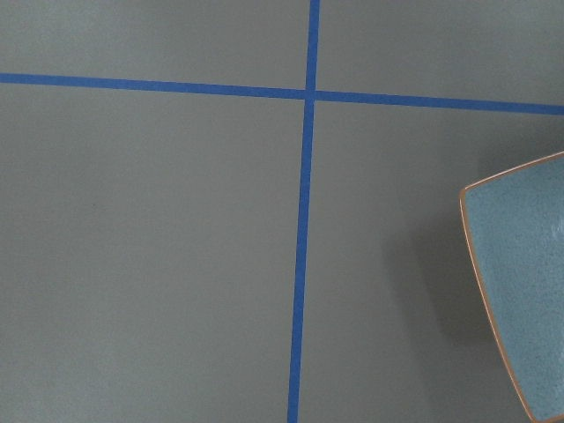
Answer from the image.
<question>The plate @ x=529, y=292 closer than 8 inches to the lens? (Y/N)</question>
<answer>N</answer>
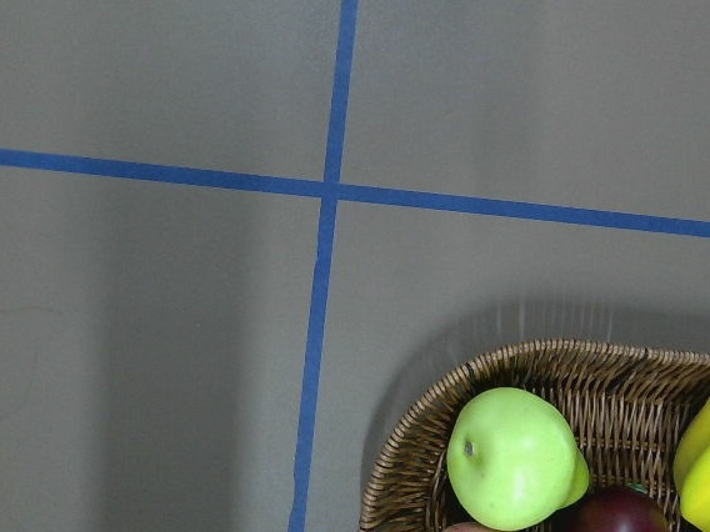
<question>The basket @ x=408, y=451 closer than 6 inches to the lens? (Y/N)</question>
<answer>N</answer>
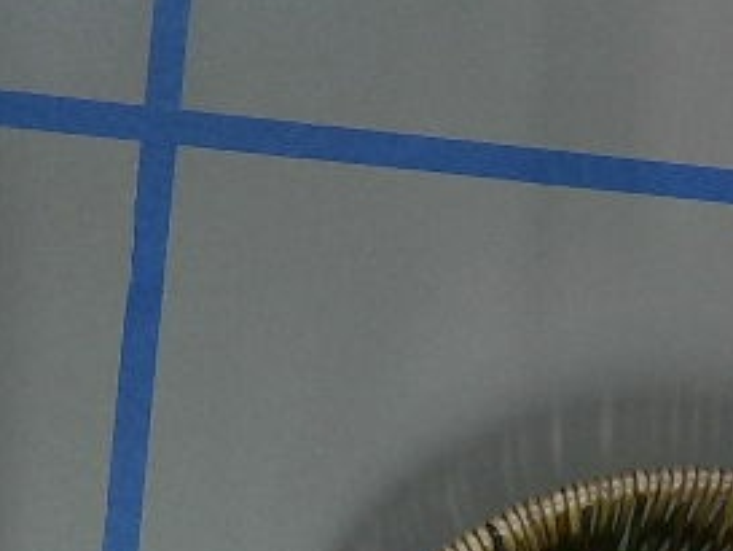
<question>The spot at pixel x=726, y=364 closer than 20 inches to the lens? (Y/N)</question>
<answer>Y</answer>
